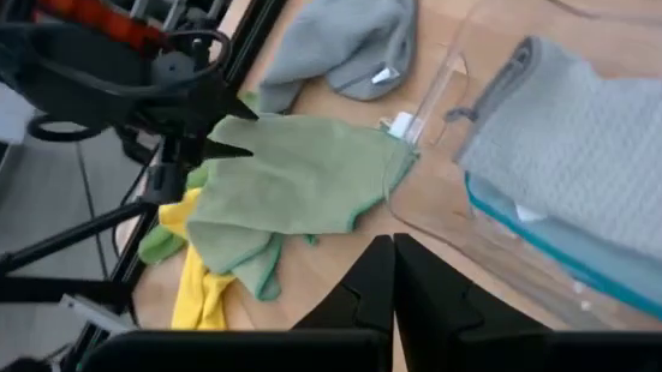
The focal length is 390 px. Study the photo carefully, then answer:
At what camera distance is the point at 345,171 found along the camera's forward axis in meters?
0.434

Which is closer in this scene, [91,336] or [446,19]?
[446,19]

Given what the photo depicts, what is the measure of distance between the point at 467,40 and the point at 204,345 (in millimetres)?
400

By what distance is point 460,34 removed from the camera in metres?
0.381

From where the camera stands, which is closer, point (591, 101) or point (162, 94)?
point (591, 101)

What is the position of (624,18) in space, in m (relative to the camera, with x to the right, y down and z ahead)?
(0.223, -0.128, 0.281)

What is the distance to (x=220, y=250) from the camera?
502mm

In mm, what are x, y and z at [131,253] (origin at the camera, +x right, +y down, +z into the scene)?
(-376, 128, 752)

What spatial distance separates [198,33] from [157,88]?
8.6 centimetres

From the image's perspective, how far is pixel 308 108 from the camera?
52.2 cm

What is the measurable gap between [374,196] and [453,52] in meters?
0.166

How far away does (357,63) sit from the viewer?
0.462 m

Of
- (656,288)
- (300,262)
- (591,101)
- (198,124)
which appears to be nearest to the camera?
(656,288)

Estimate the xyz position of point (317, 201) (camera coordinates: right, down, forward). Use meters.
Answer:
(-0.015, 0.017, 0.449)

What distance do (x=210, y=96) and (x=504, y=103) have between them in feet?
0.827

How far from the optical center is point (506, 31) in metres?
0.347

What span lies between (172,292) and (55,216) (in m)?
3.951

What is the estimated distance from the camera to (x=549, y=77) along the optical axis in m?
0.259

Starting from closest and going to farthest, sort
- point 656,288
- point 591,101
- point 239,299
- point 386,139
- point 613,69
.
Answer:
1. point 656,288
2. point 591,101
3. point 613,69
4. point 386,139
5. point 239,299

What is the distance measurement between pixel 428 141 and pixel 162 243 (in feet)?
1.651

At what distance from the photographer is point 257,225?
0.475 meters

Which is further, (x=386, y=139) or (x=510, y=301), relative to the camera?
(x=386, y=139)

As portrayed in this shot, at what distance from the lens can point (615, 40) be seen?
11.09 inches
